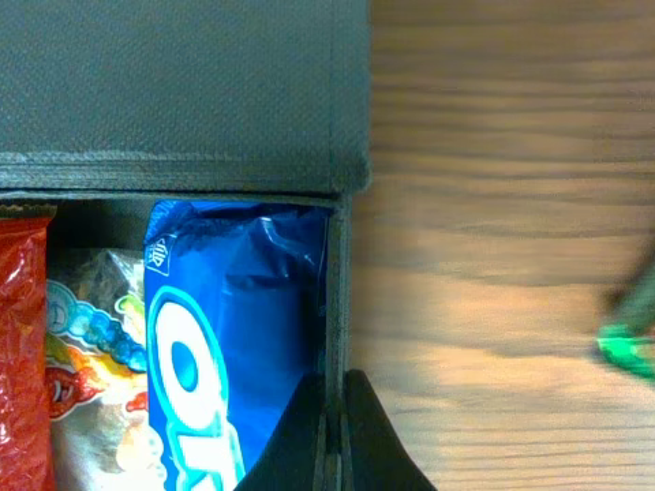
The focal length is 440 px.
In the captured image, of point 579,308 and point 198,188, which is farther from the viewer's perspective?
point 579,308

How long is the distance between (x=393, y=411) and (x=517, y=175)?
0.307 feet

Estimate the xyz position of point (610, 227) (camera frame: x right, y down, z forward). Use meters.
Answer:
(0.095, -0.006, 0.148)

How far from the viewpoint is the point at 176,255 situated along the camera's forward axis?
96mm

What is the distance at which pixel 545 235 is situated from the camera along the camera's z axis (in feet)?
0.488

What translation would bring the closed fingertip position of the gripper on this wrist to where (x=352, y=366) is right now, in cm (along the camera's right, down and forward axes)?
(1.0, 0.9, 6.3)

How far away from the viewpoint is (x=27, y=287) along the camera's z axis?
0.121 m

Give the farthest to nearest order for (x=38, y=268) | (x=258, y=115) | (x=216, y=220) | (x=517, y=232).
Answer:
(x=517, y=232), (x=38, y=268), (x=216, y=220), (x=258, y=115)

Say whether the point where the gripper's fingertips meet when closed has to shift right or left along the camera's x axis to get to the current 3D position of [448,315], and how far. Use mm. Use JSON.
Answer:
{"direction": "right", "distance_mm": 43}

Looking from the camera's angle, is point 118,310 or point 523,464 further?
point 523,464

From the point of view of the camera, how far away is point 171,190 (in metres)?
0.078

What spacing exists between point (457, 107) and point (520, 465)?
13.3 centimetres

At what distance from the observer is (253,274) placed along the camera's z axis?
0.094m

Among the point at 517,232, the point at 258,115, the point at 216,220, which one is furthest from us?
the point at 517,232

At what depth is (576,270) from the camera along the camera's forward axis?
0.495ft

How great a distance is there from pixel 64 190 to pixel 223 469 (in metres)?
0.069

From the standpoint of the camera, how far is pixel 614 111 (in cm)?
14.1

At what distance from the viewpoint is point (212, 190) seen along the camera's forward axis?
0.080 m

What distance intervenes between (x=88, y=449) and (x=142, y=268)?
0.060 m

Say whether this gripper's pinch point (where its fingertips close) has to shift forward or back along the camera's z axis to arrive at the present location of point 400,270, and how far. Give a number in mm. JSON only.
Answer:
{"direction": "forward", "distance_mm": 57}

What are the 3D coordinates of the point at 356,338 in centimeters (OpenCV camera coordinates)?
(1.0, 3.3, 15.7)

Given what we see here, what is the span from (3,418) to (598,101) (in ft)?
0.656

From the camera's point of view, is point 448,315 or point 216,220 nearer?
point 216,220

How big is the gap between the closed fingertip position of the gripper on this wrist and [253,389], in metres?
0.016

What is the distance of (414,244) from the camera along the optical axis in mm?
150

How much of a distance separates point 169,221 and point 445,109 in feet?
0.305

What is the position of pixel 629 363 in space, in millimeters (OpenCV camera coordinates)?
(95, 37, 138)
